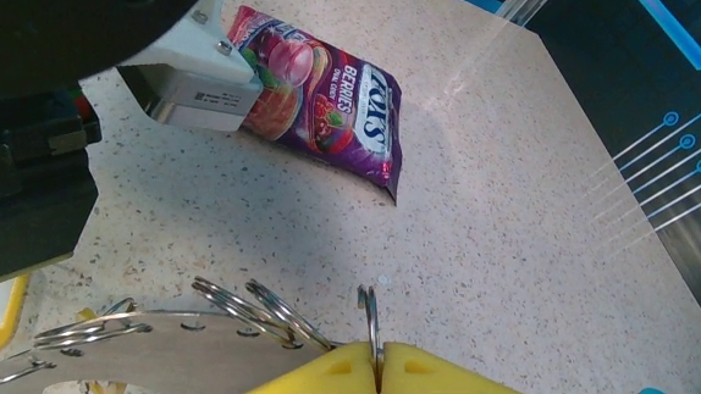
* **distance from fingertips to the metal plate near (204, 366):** 0.055 metres
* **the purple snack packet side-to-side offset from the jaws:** 0.035 metres to the left
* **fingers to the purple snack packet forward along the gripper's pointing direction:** 0.273 metres
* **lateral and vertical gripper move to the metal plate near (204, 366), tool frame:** 0.045 metres to the left, 0.023 metres down
